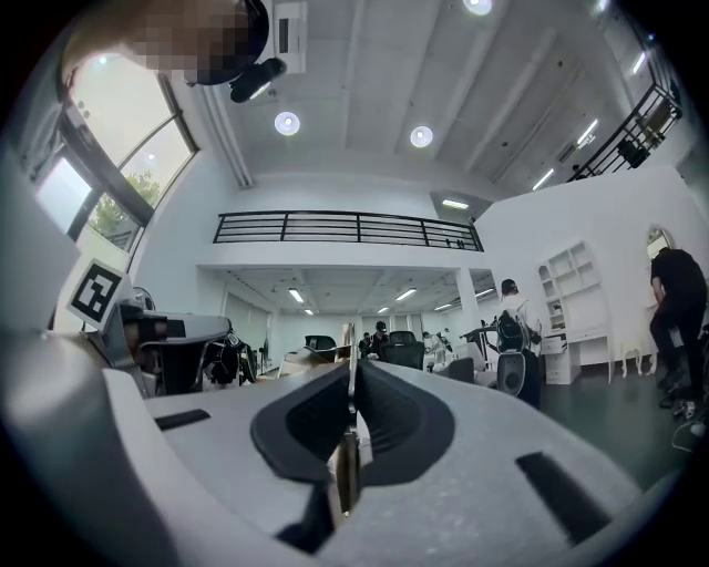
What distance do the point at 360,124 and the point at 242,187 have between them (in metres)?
3.352

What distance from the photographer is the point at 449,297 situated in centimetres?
545.7

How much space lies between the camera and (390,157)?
3.918m

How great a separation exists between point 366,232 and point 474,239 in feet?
8.863

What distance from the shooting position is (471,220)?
372.3 centimetres

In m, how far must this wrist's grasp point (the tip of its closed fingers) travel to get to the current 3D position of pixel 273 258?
2.981

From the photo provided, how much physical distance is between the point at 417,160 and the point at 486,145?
2096 millimetres

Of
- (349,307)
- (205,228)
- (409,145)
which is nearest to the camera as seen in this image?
(205,228)

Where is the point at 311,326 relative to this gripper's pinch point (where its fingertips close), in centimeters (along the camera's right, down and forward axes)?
(-166.1, 166.2, 583.7)

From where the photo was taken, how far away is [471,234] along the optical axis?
3.619 m

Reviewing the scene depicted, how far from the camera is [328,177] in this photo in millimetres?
3636

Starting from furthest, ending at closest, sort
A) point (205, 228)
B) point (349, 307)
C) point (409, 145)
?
1. point (349, 307)
2. point (409, 145)
3. point (205, 228)

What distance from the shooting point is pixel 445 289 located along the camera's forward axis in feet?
15.530

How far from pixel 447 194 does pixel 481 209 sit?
153.3 centimetres

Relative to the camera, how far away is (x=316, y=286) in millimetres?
4251

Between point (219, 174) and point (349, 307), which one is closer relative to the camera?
point (219, 174)

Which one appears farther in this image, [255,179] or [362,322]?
[362,322]

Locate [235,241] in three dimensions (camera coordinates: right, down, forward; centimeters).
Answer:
(-239.7, -75.1, 282.7)

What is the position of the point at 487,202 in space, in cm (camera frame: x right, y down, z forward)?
(405.8, -241.4, 410.0)

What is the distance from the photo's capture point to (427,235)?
11.245ft

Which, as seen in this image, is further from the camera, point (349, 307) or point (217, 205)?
point (349, 307)

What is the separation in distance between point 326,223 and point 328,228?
0.466 feet

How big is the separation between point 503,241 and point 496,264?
1.592 ft

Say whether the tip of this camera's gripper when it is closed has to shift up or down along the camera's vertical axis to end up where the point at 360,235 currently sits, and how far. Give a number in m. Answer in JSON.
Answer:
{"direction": "up", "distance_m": 0.934}

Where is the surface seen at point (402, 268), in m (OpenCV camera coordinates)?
(0.835, -0.208, 2.968)

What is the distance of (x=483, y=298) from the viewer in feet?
15.337

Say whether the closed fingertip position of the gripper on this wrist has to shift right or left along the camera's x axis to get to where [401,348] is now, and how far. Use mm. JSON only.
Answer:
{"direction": "right", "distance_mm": 503}
